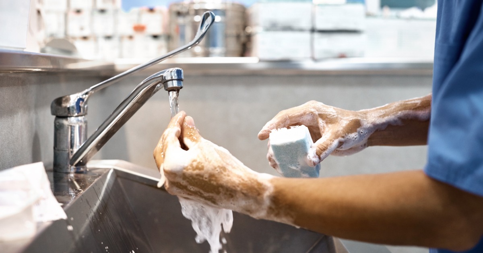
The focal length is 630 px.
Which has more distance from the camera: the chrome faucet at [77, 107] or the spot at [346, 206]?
The chrome faucet at [77, 107].
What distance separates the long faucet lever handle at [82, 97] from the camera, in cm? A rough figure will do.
86cm.
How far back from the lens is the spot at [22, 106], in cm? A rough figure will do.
84cm.
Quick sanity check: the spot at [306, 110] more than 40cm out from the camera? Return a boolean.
True
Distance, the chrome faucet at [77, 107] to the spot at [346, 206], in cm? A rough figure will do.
41cm.
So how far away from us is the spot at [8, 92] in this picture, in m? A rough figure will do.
0.80m.
